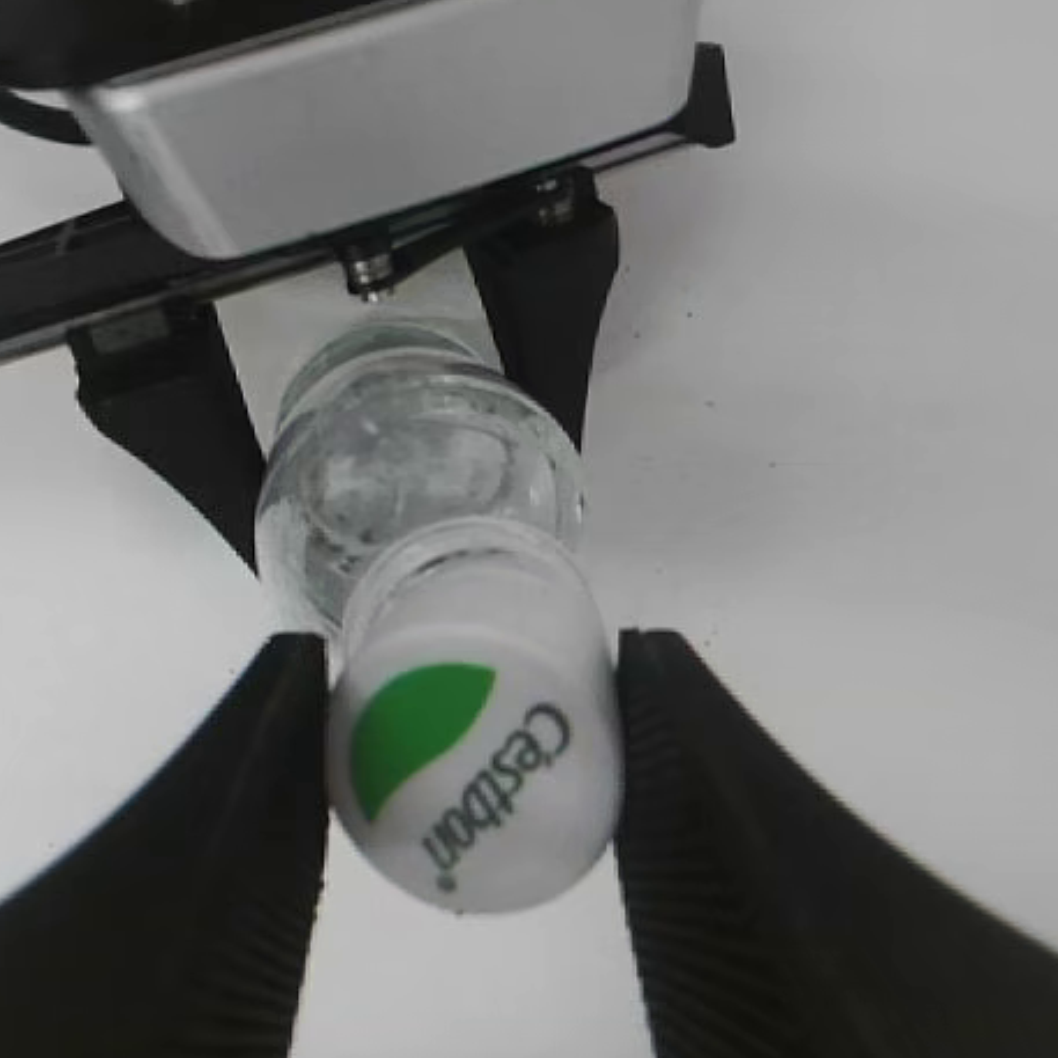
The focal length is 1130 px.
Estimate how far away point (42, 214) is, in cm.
27.4
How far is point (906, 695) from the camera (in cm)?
33.5
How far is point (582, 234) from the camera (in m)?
0.210
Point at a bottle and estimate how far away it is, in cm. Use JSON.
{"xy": [422, 498], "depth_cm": 17.2}
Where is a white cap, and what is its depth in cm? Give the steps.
Pixel: (473, 741)
Edge pixels: (332, 715), (616, 715)
Span in the image = 616 - 332 = 284 px
Actual span ≈ 2.8 cm
Depth = focal length * actual span / span in the image = 1130 * 2.8 / 284 = 11.1 cm
